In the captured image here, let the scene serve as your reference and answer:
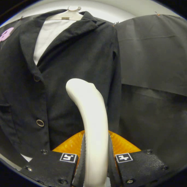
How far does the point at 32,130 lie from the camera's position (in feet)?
0.606

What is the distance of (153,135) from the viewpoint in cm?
33.0

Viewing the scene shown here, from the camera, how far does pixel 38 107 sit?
0.601 ft

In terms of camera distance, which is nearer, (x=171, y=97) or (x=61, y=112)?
(x=61, y=112)

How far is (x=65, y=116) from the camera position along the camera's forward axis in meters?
0.207

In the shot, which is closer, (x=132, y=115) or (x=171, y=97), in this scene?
(x=171, y=97)

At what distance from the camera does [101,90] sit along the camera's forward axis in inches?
9.35

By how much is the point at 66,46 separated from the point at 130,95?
1.482 feet

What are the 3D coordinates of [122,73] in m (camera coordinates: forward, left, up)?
(0.541, -0.186, 0.150)

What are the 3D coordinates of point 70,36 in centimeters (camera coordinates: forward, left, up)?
(16.6, 5.9, 16.1)

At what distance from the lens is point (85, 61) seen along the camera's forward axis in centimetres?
20.6

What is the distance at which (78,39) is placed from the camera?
184 mm

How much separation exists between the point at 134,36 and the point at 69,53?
53.2 centimetres

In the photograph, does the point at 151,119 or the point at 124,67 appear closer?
the point at 151,119

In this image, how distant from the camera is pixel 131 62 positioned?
1.559ft

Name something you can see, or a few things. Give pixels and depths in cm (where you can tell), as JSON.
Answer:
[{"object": "curved white plastic steamer", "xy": [91, 125]}, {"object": "white steamer handle", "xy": [90, 113]}, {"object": "hanging black buttoned jacket", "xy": [74, 62], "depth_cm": 19.7}]

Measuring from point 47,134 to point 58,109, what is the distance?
0.097 metres

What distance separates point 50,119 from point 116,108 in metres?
0.203
